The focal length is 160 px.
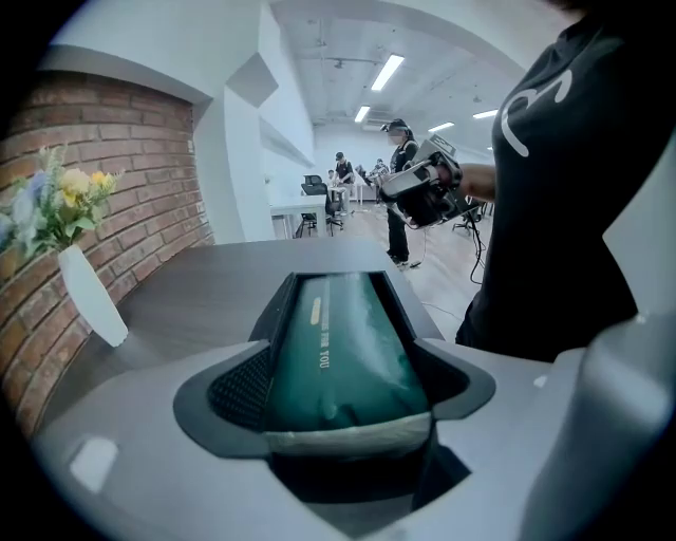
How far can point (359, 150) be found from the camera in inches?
155.57

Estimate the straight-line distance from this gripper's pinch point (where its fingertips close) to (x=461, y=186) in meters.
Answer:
0.306

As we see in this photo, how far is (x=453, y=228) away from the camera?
2.932 metres

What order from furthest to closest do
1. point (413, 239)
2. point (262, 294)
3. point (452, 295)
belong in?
point (413, 239) → point (452, 295) → point (262, 294)

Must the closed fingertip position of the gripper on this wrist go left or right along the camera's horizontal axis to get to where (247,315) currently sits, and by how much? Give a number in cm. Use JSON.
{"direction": "left", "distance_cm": 16.5}

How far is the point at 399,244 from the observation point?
5.953 ft

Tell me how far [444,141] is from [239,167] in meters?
0.866

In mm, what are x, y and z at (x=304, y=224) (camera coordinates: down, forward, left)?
(-781, 2764, 624)

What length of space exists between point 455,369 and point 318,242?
49.4cm

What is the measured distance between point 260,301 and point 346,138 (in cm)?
517.6

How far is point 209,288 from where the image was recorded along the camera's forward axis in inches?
11.85

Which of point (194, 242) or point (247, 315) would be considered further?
point (194, 242)

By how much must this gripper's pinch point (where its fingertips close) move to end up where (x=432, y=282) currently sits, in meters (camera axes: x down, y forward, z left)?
(0.105, 1.459, -0.993)

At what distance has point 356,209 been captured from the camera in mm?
4257

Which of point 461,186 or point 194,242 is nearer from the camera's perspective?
point 461,186

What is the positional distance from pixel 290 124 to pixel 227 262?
2.251 meters

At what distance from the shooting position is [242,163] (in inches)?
26.23

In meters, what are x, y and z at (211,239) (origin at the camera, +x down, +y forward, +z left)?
(-0.149, 0.690, 0.662)

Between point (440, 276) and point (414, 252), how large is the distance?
23.96 inches

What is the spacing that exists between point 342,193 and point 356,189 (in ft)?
4.510

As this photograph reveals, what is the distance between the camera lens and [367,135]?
3801 millimetres

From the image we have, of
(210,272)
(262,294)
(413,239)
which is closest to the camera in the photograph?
(262,294)

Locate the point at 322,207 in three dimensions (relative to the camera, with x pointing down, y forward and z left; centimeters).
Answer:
(-48.5, 122.6, 13.5)

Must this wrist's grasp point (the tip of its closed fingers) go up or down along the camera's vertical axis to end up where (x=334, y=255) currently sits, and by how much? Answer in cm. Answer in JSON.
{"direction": "up", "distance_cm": 8.8}

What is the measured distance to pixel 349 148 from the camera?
12.871ft

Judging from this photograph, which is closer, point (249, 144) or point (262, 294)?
point (262, 294)

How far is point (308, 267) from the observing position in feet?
1.230
